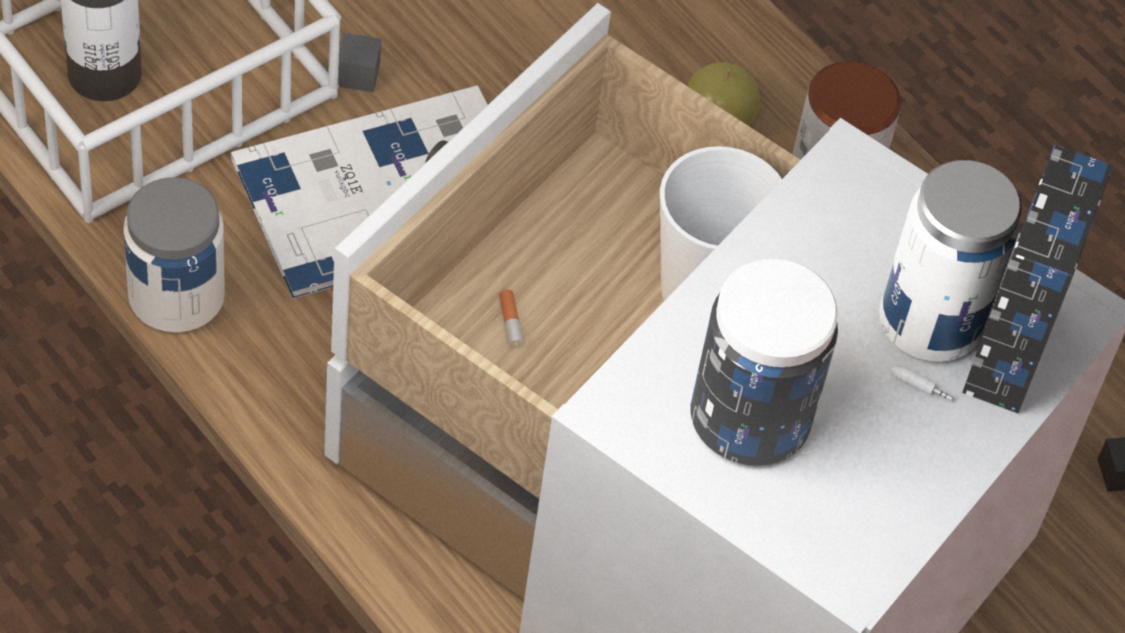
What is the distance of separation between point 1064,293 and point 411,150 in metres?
0.71

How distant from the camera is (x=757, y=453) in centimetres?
181.2

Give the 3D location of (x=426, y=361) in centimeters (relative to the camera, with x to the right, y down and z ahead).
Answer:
(-9.2, 3.0, 194.4)

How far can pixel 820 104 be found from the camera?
2247 mm

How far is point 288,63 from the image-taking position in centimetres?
227.1

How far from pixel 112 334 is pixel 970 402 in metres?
1.36

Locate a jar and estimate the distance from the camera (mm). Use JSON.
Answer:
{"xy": [174, 255], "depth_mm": 2122}

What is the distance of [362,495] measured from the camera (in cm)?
213.7

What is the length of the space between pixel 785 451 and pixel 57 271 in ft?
4.66

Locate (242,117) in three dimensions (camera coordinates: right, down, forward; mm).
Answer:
(-260, -162, 2330)

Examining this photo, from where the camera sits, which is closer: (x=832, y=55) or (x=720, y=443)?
(x=720, y=443)

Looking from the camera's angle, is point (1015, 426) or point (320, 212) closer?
point (1015, 426)

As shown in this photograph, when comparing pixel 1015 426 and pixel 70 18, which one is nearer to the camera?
pixel 1015 426

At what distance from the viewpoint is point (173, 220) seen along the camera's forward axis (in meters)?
2.13

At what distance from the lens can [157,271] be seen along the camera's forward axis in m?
2.13

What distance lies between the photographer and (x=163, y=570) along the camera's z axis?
2863 mm

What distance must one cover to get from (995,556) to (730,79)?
1.605 ft

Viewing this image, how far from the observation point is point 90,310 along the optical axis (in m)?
3.03
